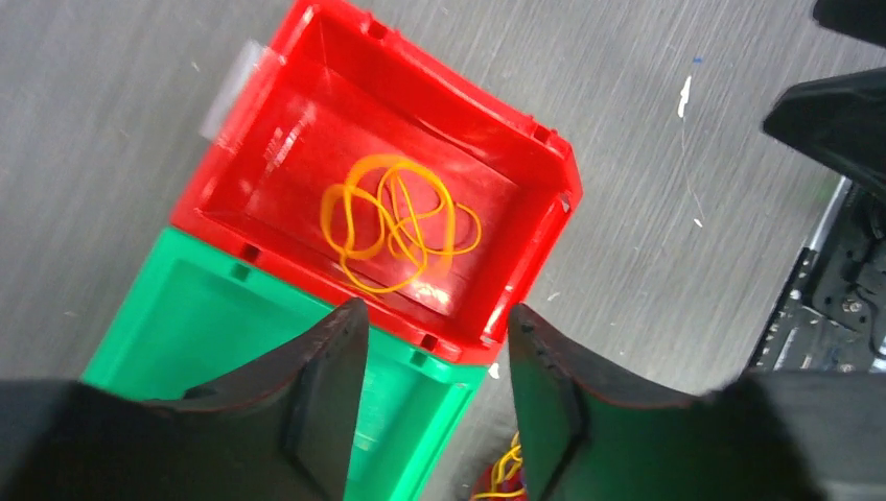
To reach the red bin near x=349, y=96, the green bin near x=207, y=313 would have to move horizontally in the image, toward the right.
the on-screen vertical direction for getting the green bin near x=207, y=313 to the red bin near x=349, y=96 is up
